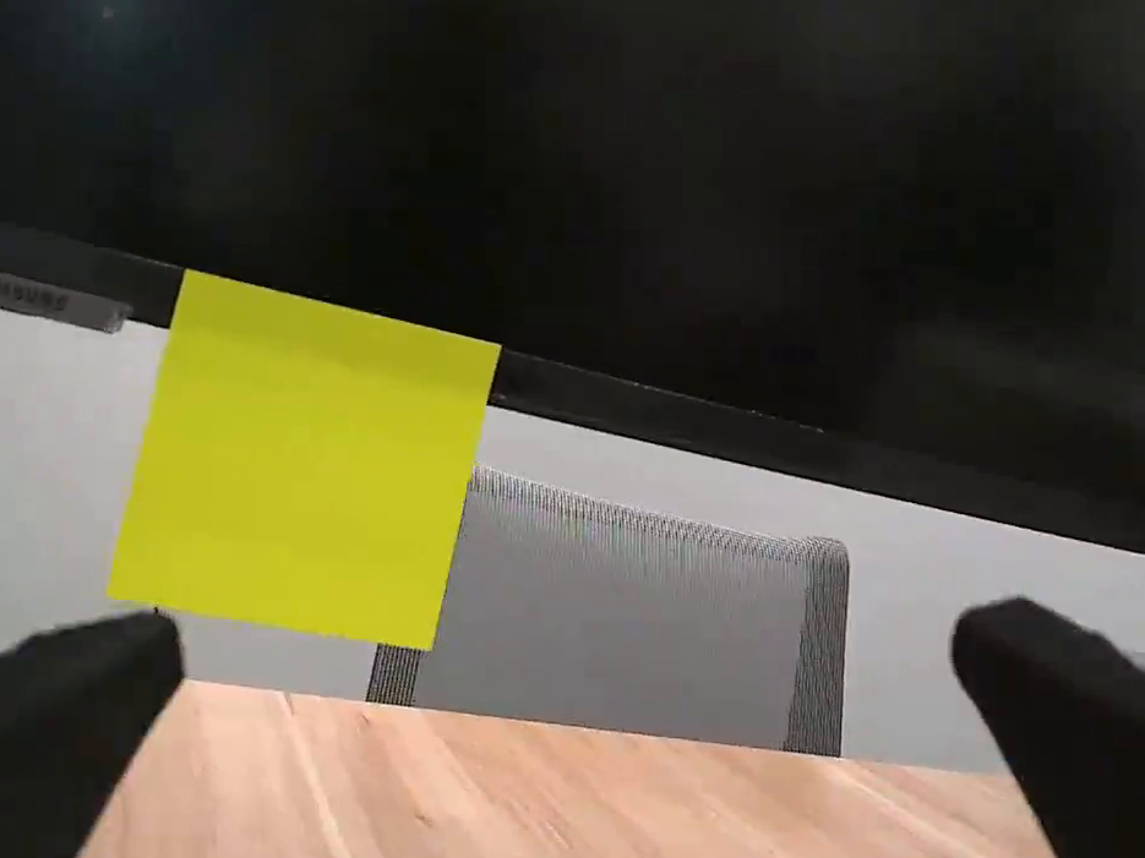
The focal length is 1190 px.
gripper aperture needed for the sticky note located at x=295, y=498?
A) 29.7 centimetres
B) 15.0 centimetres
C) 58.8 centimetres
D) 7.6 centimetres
D
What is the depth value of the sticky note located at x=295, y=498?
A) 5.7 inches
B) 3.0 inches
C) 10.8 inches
C
